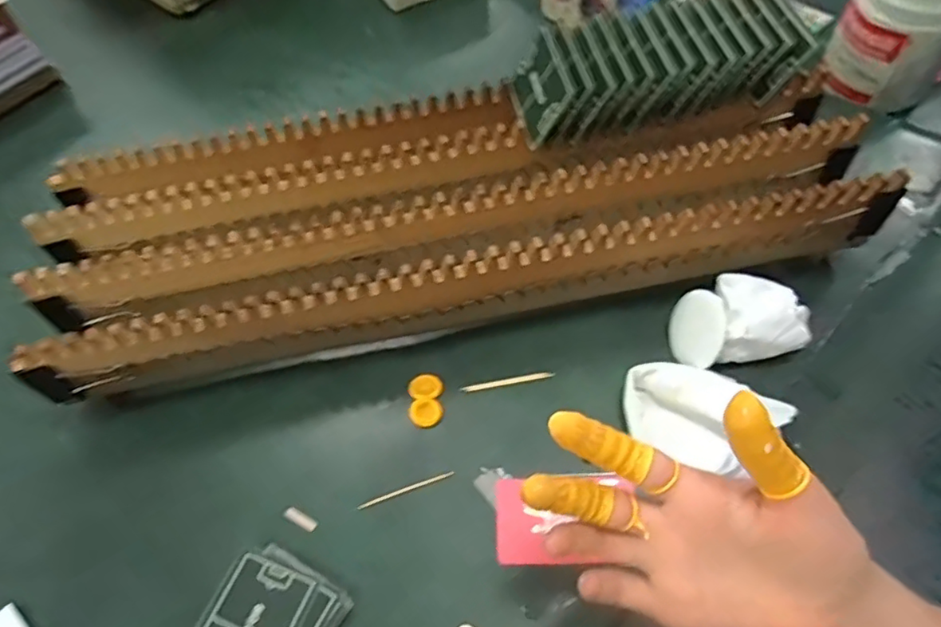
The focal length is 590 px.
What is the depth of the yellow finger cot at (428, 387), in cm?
41.6
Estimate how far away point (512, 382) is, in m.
0.411
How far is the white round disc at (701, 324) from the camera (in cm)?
39.3
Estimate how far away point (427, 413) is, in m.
0.402
